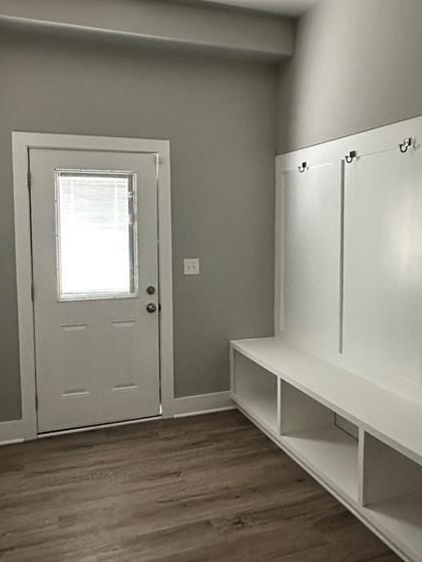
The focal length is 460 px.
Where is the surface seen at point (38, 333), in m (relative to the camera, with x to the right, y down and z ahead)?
(-1.20, 0.36, 3.21)

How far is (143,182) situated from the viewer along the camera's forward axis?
3321mm

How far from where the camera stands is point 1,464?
2.93 metres

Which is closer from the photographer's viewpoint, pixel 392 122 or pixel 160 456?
pixel 392 122

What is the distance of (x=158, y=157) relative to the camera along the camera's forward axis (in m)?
3.35

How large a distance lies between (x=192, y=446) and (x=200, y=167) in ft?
6.56

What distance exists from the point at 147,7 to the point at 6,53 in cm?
97

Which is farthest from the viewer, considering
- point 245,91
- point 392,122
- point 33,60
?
point 245,91

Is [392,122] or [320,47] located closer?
[392,122]

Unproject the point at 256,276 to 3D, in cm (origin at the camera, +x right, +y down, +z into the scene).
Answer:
(37, -4, 377)

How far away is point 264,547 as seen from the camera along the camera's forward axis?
2198 millimetres

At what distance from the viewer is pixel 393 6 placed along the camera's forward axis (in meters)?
2.45

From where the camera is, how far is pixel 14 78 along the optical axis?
116 inches

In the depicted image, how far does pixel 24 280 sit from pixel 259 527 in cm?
208

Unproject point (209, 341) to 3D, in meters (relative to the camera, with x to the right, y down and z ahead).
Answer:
(-0.01, 0.48, 3.68)

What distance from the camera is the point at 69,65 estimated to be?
3.06 meters

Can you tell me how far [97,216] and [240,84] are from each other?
1.52 meters

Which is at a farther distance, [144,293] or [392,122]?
[144,293]

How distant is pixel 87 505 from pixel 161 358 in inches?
48.2

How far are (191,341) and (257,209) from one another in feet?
3.85

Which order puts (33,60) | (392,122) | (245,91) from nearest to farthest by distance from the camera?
1. (392,122)
2. (33,60)
3. (245,91)

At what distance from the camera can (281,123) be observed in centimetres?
362

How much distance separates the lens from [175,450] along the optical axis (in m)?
3.11
